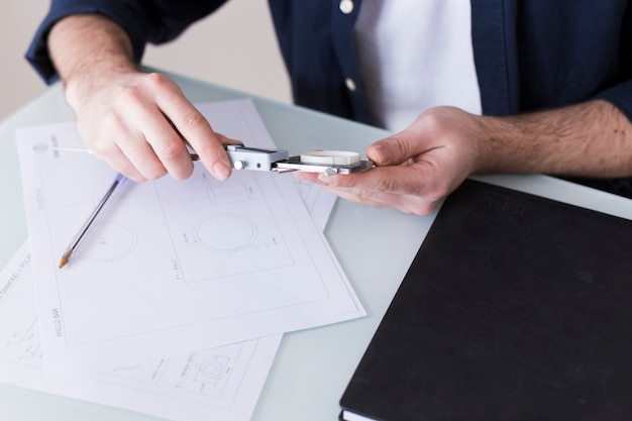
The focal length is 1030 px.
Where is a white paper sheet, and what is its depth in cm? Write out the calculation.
Location: (172, 255)
Edges: (29, 240), (338, 268)
Size in the image = √((338 − 29)² + (268 − 240)²) = 310 px
True size ≈ 22.0 cm
Distance = focal length × true size / size in the image = 1030 × 22.0 / 310 = 73.1 cm
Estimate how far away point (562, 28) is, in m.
0.90
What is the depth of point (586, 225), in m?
0.74
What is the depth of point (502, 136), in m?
0.82
